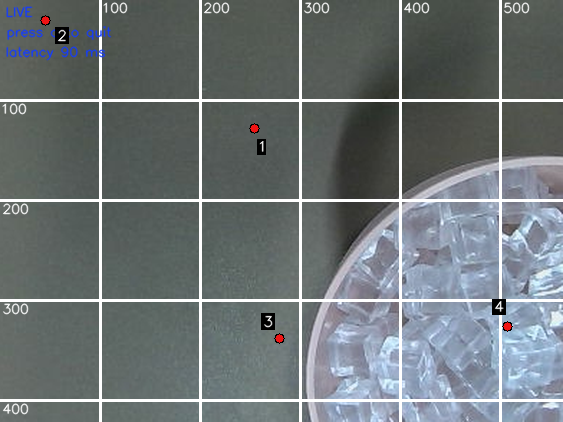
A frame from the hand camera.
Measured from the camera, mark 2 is 35.3 cm away.
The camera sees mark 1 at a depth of 36.4 cm.
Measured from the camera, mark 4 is 32.0 cm away.
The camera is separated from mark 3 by 39.7 cm.
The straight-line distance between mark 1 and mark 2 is 12.1 cm.
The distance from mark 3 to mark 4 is 13.7 cm.
